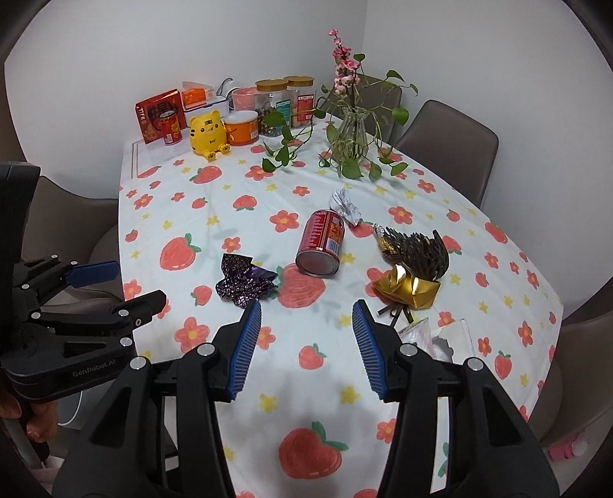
> How much is the width of the red drink can near (x=318, y=258)? In inches, please. Reply in plain English.
It's about 2.3 inches across.
> Need the red drink can near (x=318, y=258)'s length. In inches, please. Reply in plain English.
4.2 inches or so.
> How far off is the red box near (x=149, y=109) from the gold wrapper near (x=403, y=287)? In inches, please. Reply in plain English.
Straight line: 36.8 inches.
> Which of these is closer to the viewer: the gold wrapper near (x=403, y=287) or the red box near (x=149, y=109)? Reply in plain English.
Looks like the gold wrapper.
